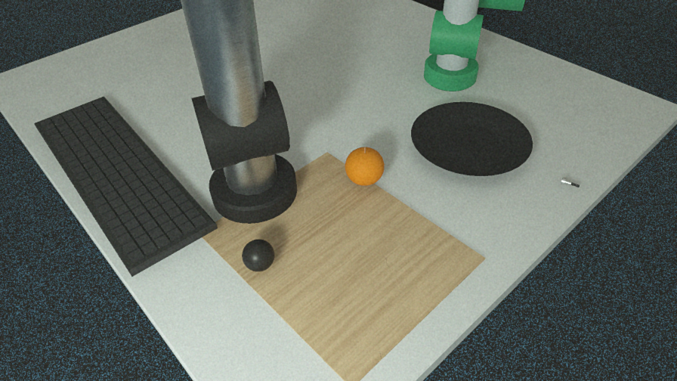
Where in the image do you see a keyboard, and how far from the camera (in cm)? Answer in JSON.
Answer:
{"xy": [124, 184], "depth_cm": 76.0}

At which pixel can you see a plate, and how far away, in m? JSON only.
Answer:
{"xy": [471, 138], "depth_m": 0.840}

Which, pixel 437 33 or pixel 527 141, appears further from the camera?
pixel 437 33

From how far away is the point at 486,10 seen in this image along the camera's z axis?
8.747ft

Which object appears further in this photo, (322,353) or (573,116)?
(573,116)

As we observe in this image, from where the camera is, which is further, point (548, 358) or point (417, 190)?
point (548, 358)

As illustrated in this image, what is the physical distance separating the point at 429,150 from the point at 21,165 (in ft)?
5.60

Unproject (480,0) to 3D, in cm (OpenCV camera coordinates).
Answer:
(27.6, -37.0, 95.7)

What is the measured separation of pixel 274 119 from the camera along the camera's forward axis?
2.073 ft

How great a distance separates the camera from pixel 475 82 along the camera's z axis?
37.96 inches

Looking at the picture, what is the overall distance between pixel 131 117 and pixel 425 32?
2.167ft

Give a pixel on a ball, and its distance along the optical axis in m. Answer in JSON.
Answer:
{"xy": [258, 255], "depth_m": 0.627}

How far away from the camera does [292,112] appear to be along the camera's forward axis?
3.008 ft

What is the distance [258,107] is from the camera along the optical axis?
61.7 cm

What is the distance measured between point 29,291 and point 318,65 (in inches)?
43.74

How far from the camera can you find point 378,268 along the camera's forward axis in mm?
653

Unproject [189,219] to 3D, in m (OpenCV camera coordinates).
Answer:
(-0.215, 0.042, 0.707)

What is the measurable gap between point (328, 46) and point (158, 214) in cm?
57.1

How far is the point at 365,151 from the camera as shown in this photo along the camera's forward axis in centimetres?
73.5

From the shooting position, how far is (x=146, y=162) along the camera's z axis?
0.80 m
